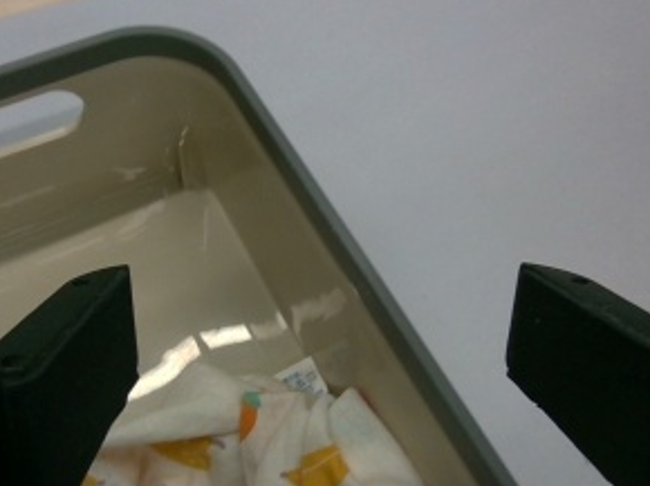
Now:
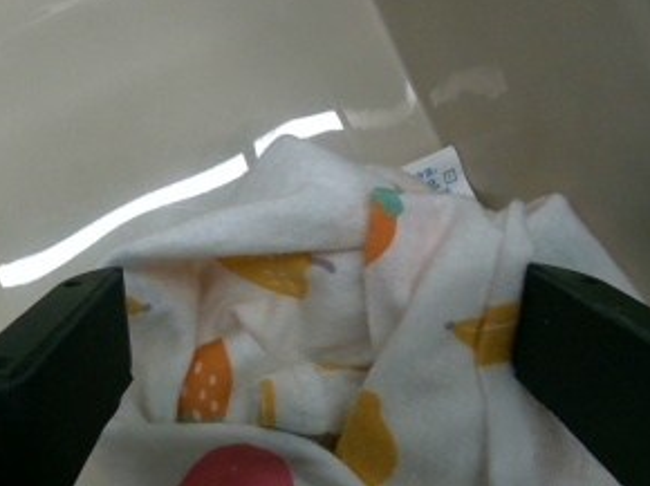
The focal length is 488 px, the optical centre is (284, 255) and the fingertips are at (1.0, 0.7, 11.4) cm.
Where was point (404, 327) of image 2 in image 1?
[257, 478]
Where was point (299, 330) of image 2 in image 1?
out of view
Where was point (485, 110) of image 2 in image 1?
[323, 329]
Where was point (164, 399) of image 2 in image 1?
out of view
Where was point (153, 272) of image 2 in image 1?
[107, 457]
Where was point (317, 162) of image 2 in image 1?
[211, 378]
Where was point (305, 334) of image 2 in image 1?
out of view
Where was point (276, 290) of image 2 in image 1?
[193, 465]
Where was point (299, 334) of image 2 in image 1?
out of view
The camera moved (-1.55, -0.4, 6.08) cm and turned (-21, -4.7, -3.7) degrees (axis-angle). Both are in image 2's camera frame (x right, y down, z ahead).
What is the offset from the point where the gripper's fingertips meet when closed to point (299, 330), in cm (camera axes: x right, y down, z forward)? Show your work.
Match in image 1: out of view, so can't triangulate
Estimated depth ≈ 10.5 cm
Right of the camera = (x - centre x) · depth / focal length = (299 - 284) · 10.5 / 488 = 0.3 cm
Down from the camera = (y - centre y) · depth / focal length = (330 - 255) · 10.5 / 488 = 1.6 cm
Offset = (right, down, depth) - fingertips = (0.3, 1.6, 10.5) - (1.0, 0.7, 11.4) = (-0.7, 0.9, -0.9) cm
Between the fingers? yes
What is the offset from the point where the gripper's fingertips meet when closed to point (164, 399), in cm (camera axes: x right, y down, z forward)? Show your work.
Match in image 1: out of view, so can't triangulate
Estimated depth ≈ 10.2 cm
Right of the camera = (x - centre x) · depth / focal length = (164 - 284) · 10.2 / 488 = -2.5 cm
Down from the camera = (y - centre y) · depth / focal length = (399 - 255) · 10.2 / 488 = 3.0 cm
Offset = (right, down, depth) - fingertips = (-2.5, 3.0, 10.2) - (1.0, 0.7, 11.4) = (-3.5, 2.3, -1.2) cm
Between the fingers? no
